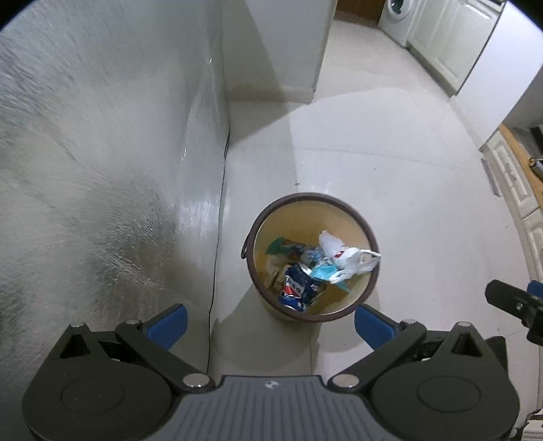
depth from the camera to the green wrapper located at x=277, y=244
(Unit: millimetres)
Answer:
600 millimetres
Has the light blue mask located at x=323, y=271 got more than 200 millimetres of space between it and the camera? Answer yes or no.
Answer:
yes
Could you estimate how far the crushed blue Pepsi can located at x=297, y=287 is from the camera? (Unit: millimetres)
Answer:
530 millimetres
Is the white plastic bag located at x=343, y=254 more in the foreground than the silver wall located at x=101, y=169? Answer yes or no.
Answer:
no
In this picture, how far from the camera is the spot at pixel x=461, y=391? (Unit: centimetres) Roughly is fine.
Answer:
4 centimetres
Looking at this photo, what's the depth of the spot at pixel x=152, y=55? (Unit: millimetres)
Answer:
191 millimetres
